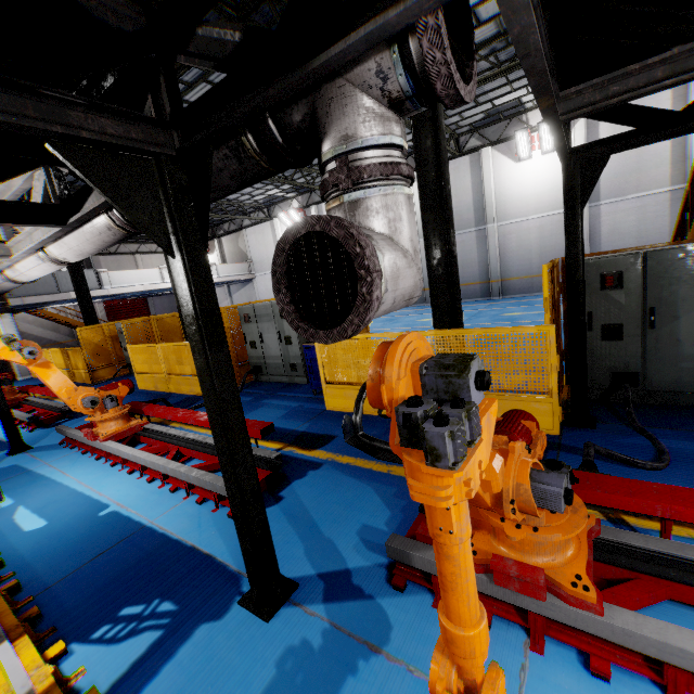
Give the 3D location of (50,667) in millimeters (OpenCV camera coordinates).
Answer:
(-2028, 2191, 2373)

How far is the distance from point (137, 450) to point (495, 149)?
20703 millimetres

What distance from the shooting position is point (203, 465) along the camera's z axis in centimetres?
503

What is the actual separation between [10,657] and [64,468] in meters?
4.51

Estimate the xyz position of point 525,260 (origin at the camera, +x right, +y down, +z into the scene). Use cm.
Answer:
(959, -463, 1866)

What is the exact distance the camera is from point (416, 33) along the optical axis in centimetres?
136

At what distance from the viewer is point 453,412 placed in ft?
3.97

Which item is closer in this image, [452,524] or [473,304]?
[452,524]

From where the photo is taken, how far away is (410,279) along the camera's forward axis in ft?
6.10

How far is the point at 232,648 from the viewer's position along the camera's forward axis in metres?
2.51

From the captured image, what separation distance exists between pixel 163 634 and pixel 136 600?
57 cm

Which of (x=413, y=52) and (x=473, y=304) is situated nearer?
(x=413, y=52)

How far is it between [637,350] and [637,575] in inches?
146

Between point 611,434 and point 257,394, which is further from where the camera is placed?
point 257,394

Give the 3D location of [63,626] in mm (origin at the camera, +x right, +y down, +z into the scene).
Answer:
(-2396, 2359, 2932)

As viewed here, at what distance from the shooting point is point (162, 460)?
4.92 metres

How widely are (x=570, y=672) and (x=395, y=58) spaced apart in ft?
11.2

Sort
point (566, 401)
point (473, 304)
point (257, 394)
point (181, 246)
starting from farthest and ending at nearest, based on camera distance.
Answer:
point (473, 304) > point (257, 394) > point (566, 401) > point (181, 246)

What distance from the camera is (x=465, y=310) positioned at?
1730 cm

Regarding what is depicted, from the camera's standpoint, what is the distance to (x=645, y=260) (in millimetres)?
4699

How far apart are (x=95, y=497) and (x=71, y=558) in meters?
1.37

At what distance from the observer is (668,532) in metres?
2.49

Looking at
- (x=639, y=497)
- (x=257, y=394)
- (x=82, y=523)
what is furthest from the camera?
(x=257, y=394)
